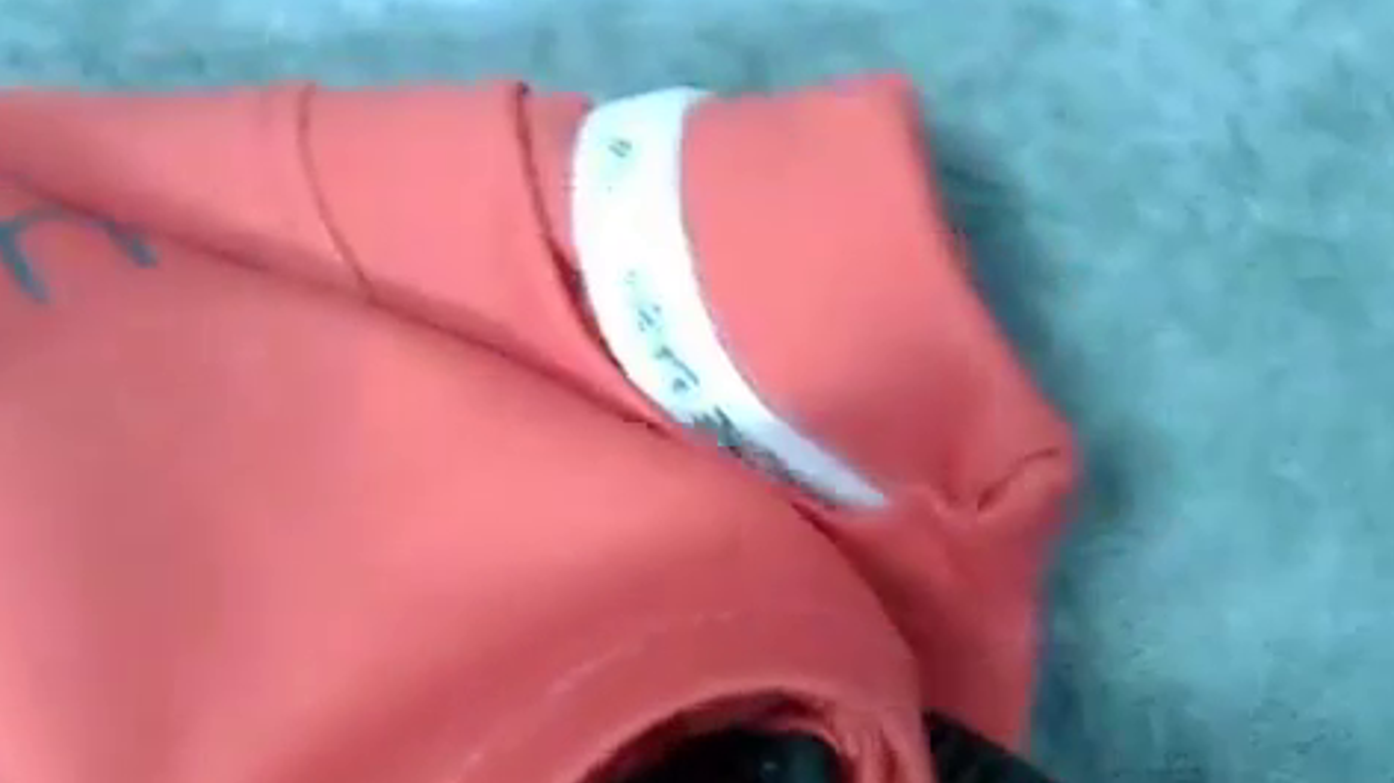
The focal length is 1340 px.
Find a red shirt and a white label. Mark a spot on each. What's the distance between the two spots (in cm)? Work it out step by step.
Red shirt: pixel (373, 489), depth ≈ 12.0 cm
White label: pixel (668, 296), depth ≈ 11.5 cm
Gap in the image plane ≈ 3.2 cm
Depth gap = 12.0 - 11.5 = 0.5 cm
Straight-line distance = sqrt(gap in the image plane^2 + depth gap^2) = sqrt(3.2^2 + 0.5^2) = 3.2 cm
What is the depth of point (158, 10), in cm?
13.2
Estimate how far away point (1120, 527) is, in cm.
15.2
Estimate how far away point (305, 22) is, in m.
0.13
